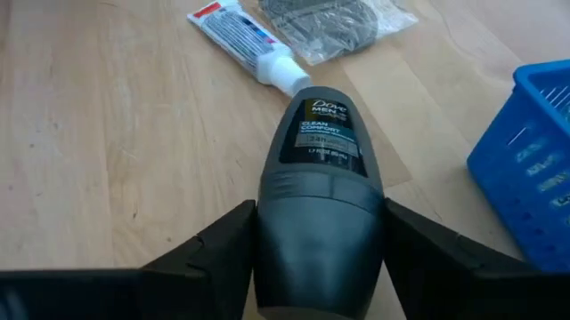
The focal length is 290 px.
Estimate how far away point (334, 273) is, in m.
0.078
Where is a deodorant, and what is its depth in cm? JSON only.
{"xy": [318, 192], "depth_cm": 8.7}
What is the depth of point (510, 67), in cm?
20.3
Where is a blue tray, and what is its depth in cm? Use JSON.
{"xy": [534, 160], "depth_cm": 11.6}
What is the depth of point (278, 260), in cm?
8.1
